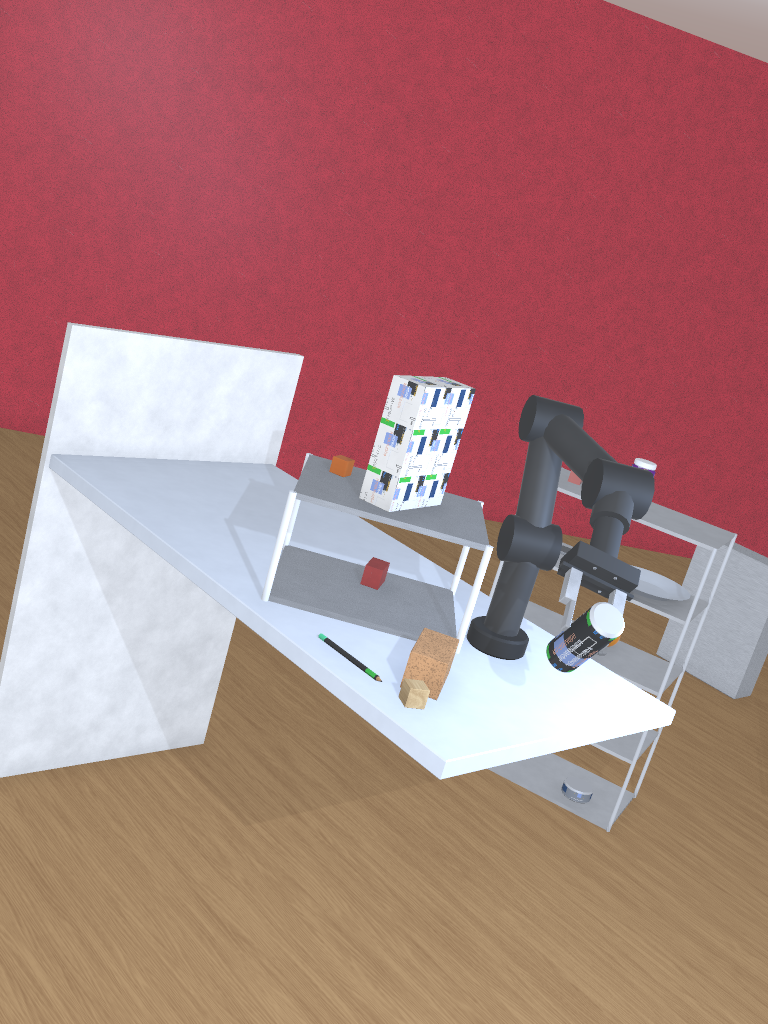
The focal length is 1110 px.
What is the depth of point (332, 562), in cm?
204.7
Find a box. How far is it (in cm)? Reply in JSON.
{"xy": [416, 442], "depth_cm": 178.6}
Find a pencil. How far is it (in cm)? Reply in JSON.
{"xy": [349, 657], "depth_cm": 167.1}
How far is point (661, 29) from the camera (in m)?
5.122
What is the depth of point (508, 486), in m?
5.722
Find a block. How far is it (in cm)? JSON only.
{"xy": [342, 466], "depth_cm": 192.9}
